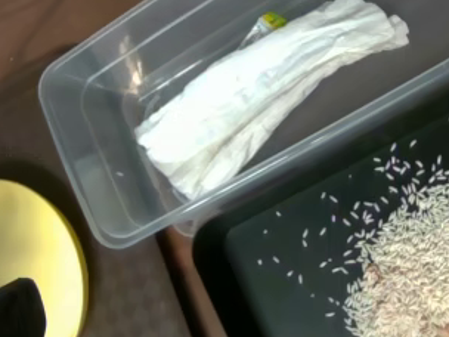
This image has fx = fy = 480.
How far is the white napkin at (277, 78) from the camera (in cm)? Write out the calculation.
Real span ≈ 19.5 cm
Edges: (159, 169), (374, 5)
Apparent span = √((374 − 159)² + (169 − 5)²) = 270 px
Distance from the camera = focal length × real span ÷ apparent span = 480 × 19.5 ÷ 270 = 34.7 cm
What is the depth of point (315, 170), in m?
0.359
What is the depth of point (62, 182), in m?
0.421
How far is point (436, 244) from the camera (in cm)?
33.7
